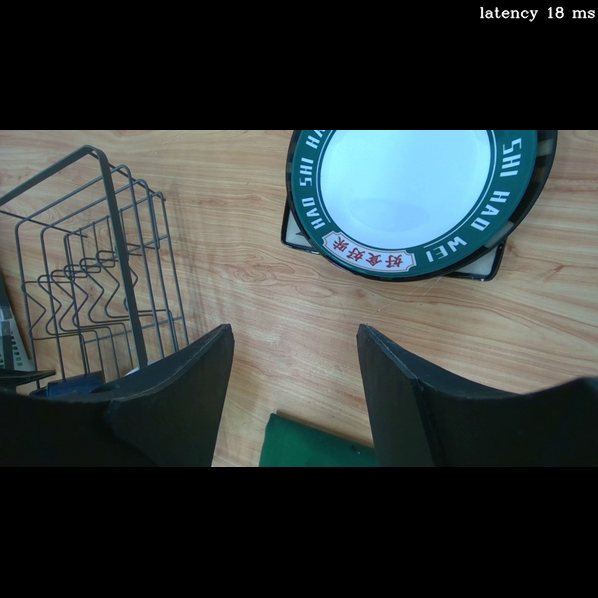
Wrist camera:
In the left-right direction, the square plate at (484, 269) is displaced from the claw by 165 mm right.
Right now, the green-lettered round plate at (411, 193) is 203 mm from the gripper tips.
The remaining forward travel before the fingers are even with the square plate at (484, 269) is 104 mm.
